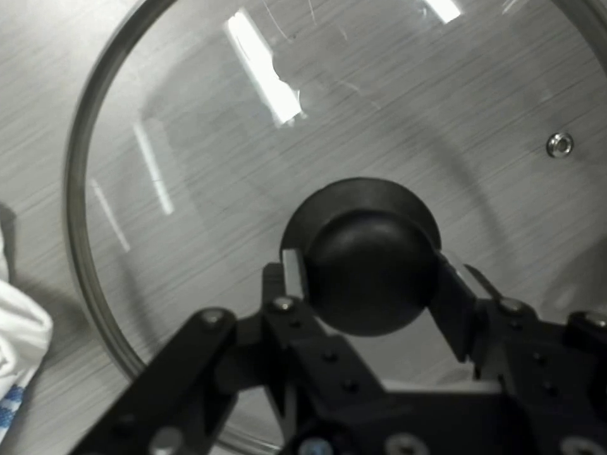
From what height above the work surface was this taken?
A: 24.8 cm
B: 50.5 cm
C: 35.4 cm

A

